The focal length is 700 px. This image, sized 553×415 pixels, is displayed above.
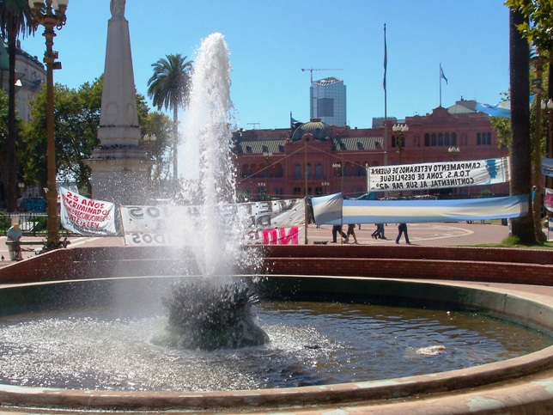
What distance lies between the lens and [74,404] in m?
5.49

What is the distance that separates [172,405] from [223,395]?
15.9 inches

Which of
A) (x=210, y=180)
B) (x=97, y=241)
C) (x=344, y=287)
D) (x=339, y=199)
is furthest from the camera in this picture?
(x=97, y=241)

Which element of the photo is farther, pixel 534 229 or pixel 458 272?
pixel 534 229

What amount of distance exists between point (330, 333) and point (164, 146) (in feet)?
193

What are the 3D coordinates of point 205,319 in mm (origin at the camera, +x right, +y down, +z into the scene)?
(-930, 1465, 9156)

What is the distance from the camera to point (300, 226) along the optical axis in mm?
20141

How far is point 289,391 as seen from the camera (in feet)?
17.7

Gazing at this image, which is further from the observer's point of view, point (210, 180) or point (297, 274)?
point (297, 274)

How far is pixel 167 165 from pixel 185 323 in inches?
1745

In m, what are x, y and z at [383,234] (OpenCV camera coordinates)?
(4.36, 1.09, 28.48)

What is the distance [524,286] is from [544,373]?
22.8ft

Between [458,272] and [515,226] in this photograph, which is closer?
[458,272]

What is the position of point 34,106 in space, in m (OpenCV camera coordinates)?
(-20.38, -8.47, 58.81)

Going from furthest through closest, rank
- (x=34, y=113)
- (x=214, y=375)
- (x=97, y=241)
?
(x=34, y=113) → (x=97, y=241) → (x=214, y=375)

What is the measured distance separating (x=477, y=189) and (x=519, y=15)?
185ft

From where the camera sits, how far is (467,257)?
14969 millimetres

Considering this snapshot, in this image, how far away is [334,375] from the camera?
768cm

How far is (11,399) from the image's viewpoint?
554cm

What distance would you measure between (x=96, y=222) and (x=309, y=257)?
30.4 ft

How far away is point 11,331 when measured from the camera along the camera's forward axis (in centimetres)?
1026

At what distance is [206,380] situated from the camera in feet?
24.3

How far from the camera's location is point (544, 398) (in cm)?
538
